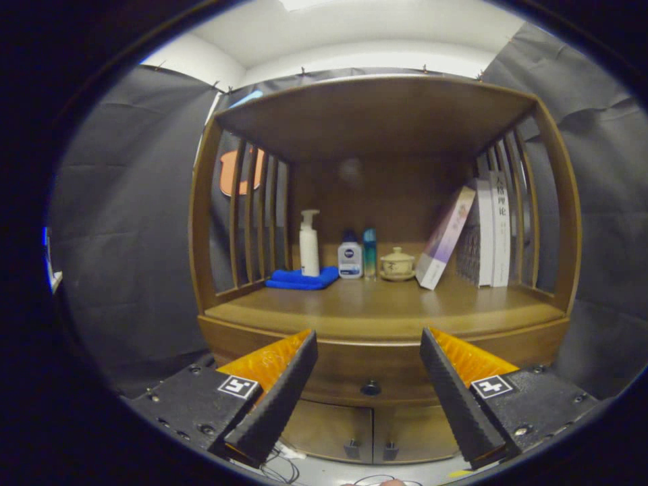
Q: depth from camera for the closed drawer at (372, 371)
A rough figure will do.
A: It's about 0.20 meters away.
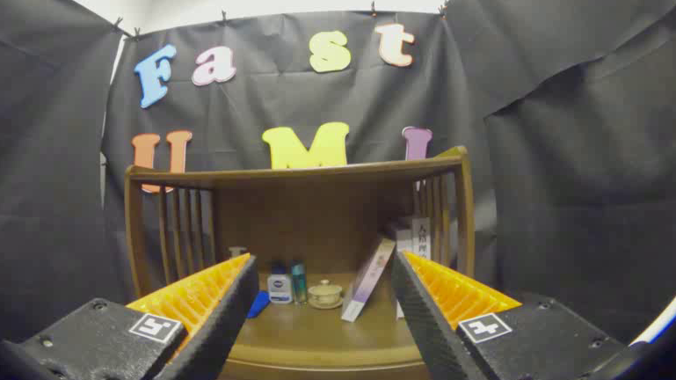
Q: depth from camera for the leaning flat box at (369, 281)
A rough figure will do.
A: It's about 0.56 meters away.
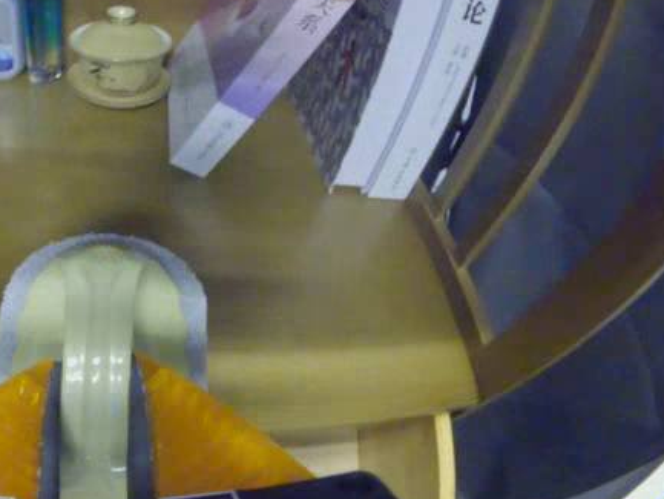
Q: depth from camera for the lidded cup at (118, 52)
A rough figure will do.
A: It's about 0.31 meters away.
